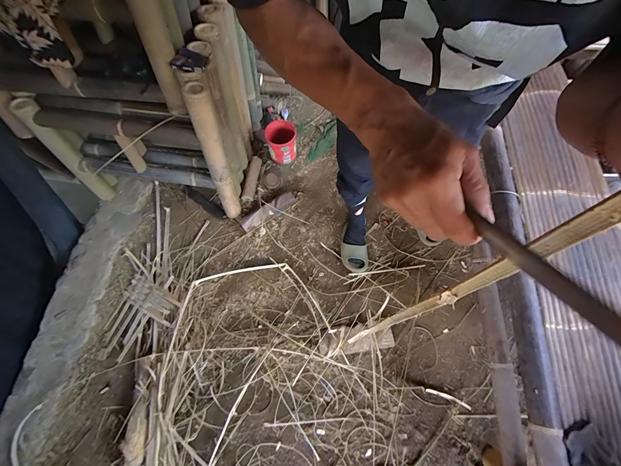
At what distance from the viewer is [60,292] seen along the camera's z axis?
1.143 m

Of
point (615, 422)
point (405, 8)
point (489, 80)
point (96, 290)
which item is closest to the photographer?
point (405, 8)

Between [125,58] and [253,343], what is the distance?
41.75 inches

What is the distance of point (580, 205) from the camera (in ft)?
2.872

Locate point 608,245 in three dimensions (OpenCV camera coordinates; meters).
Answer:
(0.898, 0.038, 0.827)

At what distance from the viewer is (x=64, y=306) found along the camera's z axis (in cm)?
112.8

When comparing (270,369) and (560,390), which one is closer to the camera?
(560,390)

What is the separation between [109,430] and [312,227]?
1.105 m

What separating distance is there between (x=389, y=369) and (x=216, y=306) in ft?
2.457

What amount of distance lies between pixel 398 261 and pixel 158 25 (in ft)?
3.726

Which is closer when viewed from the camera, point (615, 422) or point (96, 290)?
point (615, 422)

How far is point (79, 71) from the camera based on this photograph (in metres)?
0.858

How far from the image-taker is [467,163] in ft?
0.718

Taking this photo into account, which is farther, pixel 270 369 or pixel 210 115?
pixel 270 369

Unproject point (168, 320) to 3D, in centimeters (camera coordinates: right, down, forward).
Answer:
(-58.0, 35.7, 112.5)

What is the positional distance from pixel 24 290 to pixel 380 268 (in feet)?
5.190

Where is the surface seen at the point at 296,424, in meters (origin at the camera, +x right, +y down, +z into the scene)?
(-0.052, 0.710, 1.020)

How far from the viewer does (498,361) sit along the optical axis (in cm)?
91.1

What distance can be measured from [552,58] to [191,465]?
1.388 metres

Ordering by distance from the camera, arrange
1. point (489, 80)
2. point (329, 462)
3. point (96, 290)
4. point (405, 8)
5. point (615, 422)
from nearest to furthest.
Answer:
point (405, 8), point (489, 80), point (615, 422), point (329, 462), point (96, 290)

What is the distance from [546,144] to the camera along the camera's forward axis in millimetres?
953

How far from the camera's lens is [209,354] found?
1.113 meters

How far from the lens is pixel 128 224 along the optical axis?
1264mm
